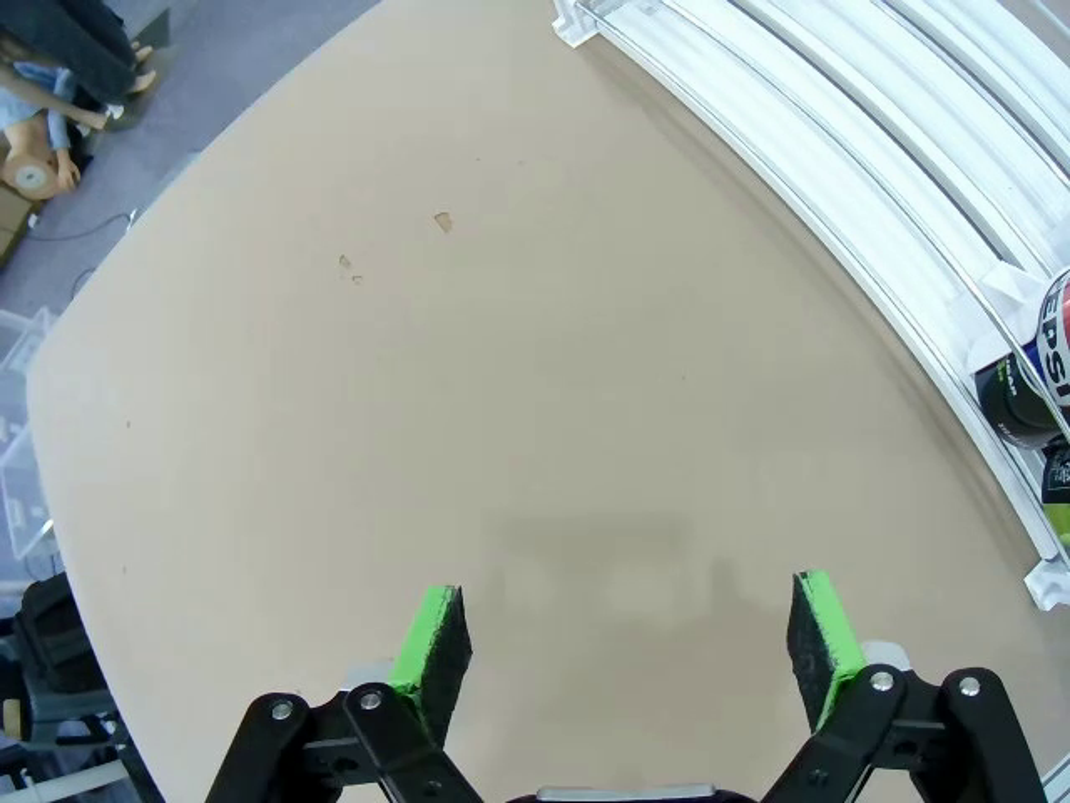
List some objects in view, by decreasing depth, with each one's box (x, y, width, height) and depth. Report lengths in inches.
1. clear plastic bin: [0, 308, 54, 70], 63.7 in
2. clear plastic bin: [0, 368, 28, 87], 63.6 in
3. clear plastic bin: [0, 428, 57, 132], 57.3 in
4. white metal rack: [555, 0, 515, 609], 8.9 in

